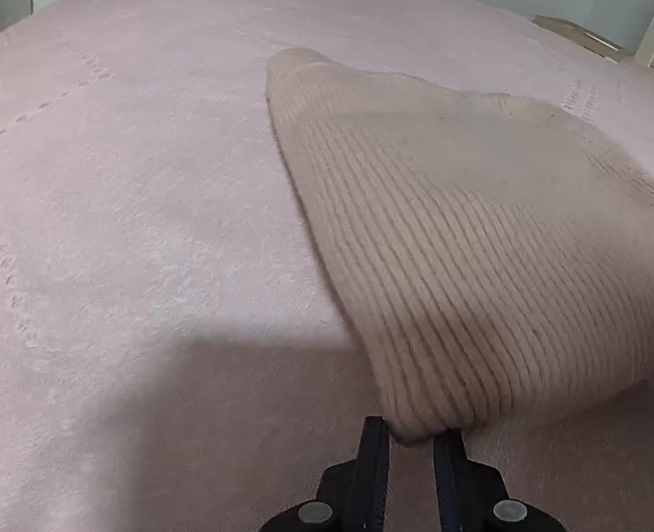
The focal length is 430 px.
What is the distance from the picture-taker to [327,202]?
0.176 metres

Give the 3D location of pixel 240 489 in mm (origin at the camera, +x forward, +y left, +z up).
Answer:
(123, 31, -70)

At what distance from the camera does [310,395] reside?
0.497 ft

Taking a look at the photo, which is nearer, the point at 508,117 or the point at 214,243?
the point at 214,243

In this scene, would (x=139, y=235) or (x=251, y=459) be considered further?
(x=139, y=235)

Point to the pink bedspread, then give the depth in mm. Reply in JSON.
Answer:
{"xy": [69, 256], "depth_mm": 190}

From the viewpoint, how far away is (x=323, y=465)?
0.132 m

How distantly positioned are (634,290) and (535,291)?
0.142 ft

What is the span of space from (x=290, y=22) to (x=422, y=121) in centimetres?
42.4

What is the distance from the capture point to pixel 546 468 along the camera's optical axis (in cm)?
13.5

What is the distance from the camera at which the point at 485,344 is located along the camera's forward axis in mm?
116

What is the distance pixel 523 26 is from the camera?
1.008 meters

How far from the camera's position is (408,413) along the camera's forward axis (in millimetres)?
111

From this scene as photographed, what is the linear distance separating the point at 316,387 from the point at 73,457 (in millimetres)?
97

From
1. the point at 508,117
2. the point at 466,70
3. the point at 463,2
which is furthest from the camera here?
the point at 463,2

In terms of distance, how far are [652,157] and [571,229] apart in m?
0.458

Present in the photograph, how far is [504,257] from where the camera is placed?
0.452 feet

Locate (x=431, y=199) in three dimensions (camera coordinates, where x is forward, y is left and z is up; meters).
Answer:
(0.159, -0.039, 0.026)
